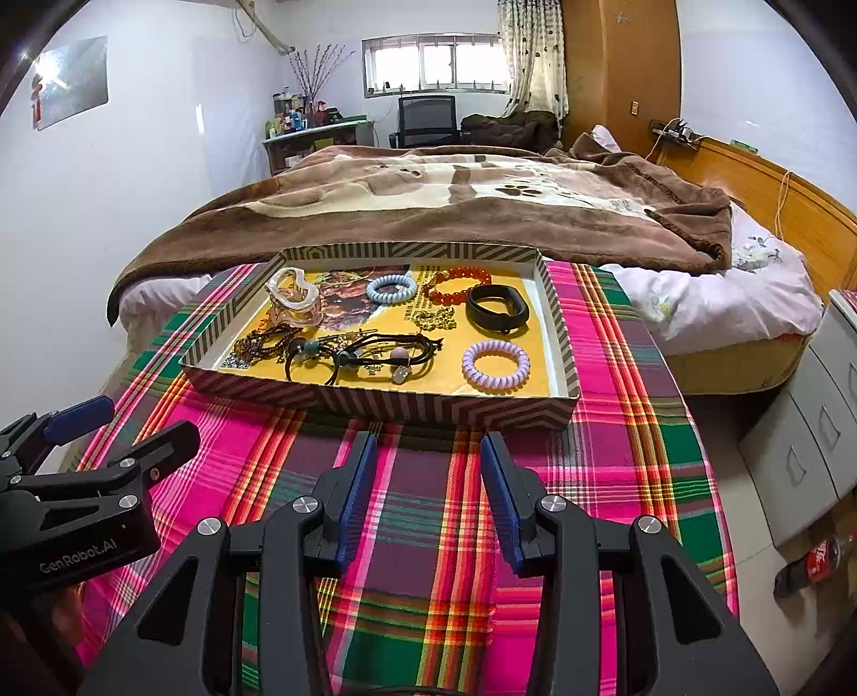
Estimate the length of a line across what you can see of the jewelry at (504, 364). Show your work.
Physical size: about 5.3 cm
Edge pixels: (462, 363), (529, 366)
Size in pixels = sqrt((529 - 462)^2 + (366 - 363)^2) = 67 px
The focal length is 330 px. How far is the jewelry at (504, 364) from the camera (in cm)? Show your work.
Depth = focal length * physical size / size in pixels = 330 * 5.3 / 67 = 26.1 cm
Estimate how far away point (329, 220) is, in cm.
67.4
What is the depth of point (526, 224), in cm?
64.3
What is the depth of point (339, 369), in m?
0.265
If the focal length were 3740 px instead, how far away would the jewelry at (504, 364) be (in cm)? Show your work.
Depth = focal length * physical size / size in pixels = 3740 * 5.3 / 67 = 295.9 cm
